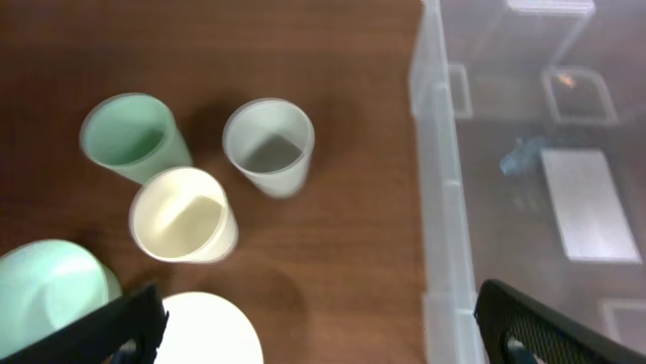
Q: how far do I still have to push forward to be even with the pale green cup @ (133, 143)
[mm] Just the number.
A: 256
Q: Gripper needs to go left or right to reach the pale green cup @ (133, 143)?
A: left
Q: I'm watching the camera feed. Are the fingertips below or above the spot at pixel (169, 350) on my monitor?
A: above
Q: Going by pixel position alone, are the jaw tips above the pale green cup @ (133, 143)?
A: no
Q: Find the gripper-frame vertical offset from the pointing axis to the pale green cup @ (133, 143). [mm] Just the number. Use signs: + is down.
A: 41
